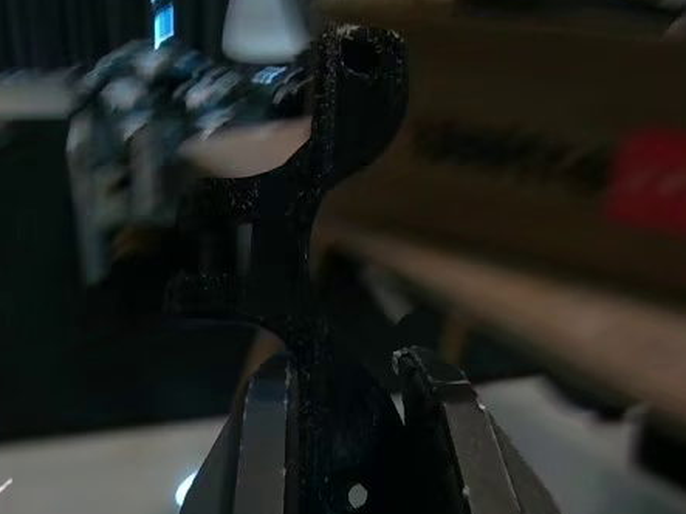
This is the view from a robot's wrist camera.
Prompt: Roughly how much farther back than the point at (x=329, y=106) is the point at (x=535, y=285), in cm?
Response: 39.3 cm

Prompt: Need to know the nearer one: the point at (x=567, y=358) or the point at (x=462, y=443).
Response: the point at (x=462, y=443)

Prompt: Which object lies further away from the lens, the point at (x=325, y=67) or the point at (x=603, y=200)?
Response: the point at (x=603, y=200)

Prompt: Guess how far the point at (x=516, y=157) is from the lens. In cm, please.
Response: 50.3 cm

